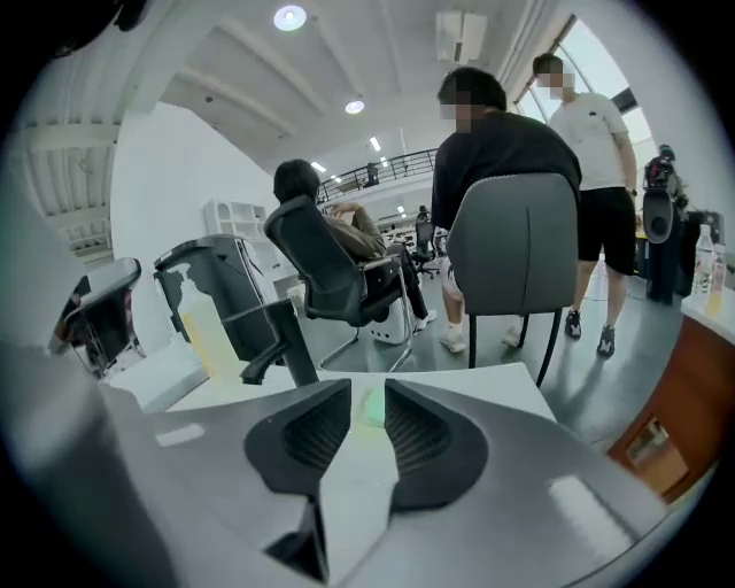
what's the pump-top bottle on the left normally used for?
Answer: dispensing liquid
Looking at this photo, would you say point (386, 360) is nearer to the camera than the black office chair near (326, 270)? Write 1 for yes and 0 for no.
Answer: 0
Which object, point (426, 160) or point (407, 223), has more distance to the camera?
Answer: Probably point (407, 223).
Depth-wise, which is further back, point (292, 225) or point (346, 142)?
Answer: I'd go with point (346, 142).
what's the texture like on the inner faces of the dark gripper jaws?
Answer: they're covered in fine ridges.
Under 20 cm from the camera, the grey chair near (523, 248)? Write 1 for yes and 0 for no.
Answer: 0
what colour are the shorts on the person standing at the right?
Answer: black
